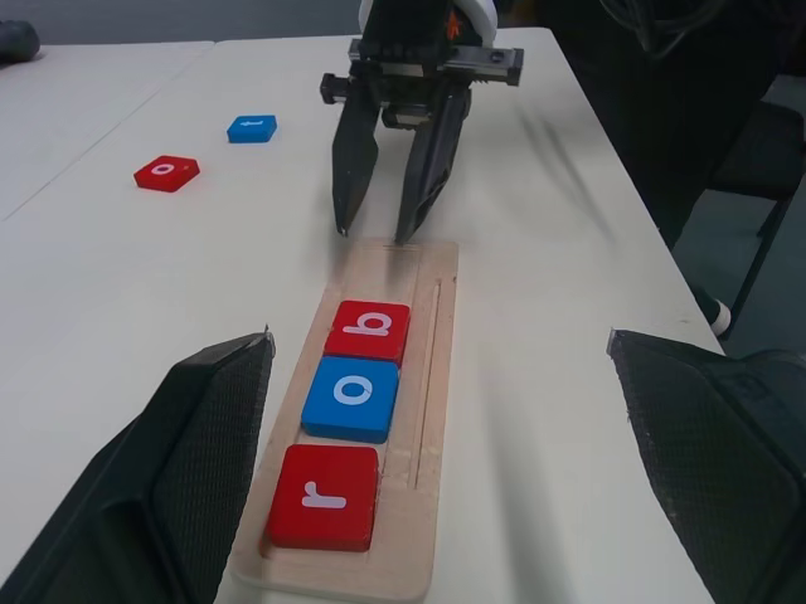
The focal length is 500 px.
Prompt: What is the 3D position of the blue tile relative to the camera, given as x, y, z in mm with axes x right, y down, z forward?
Response: (-18, 33, 178)

